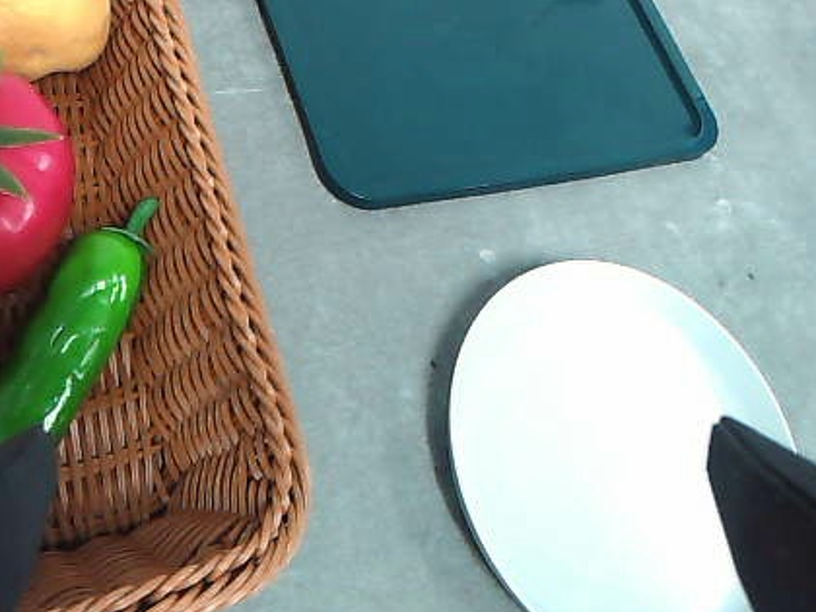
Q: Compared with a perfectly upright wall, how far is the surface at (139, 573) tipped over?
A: About 22 degrees.
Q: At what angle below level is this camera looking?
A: About 56 degrees.
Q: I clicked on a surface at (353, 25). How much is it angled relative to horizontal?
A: About 1 degree.
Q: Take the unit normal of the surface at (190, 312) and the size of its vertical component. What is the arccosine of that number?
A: About 64 degrees.
